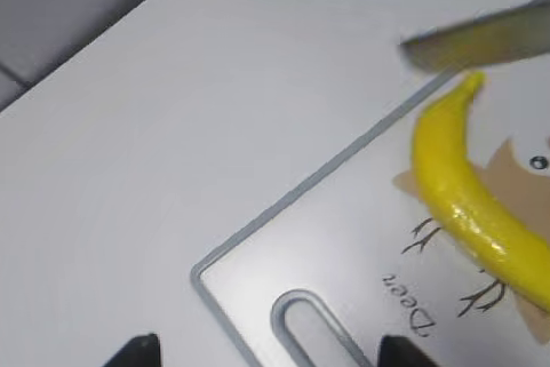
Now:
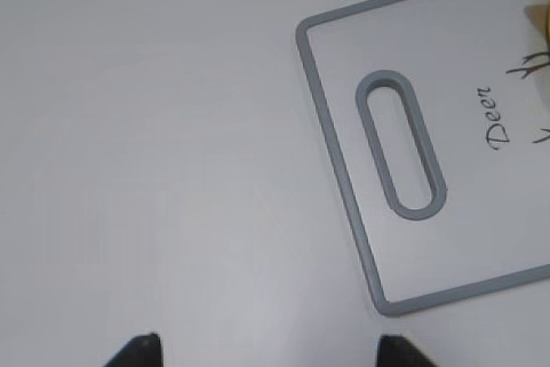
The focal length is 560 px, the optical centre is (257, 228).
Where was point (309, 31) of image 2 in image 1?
[202, 274]
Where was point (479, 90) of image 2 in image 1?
[385, 280]
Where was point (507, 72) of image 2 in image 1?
[402, 252]
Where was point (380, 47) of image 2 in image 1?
[275, 268]
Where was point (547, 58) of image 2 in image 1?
[433, 224]
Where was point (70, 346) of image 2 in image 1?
out of view
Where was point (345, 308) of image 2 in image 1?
out of view
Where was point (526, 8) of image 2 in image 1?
[394, 179]
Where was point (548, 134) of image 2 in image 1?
[468, 302]
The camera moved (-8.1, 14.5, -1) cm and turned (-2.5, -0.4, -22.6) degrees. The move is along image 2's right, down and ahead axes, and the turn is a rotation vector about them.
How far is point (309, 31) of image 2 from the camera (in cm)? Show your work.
Match in image 1: (202, 274)
Lens distortion: small
With the camera's turn undone = (202, 274) rotated by (2.5, 0.4, 22.6) degrees = (197, 226)
Shift in y = 226 - 31 = 195 px
Pixels from centre = 226 - 228 = -2 px
Depth = (focal length * move down - pixels from centre * move ahead) / shift = (560 * 14.5 - (-2) * (-1)) / 195 = (8120 - 2) / 195 = 8118 / 195 = 41.6 cm
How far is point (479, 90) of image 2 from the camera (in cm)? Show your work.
Match in image 1: (385, 280)
Lens distortion: small
With the camera's turn undone = (385, 280) rotated by (2.5, 0.4, 22.6) degrees = (363, 302)
Shift in y = 302 - 90 = 212 px
Pixels from centre = 302 - 228 = 74 px
Depth = (focal length * move down - pixels from centre * move ahead) / shift = (560 * 14.5 - 74 * (-1)) / 212 = (8120 - (-74)) / 212 = 8194 / 212 = 38.7 cm
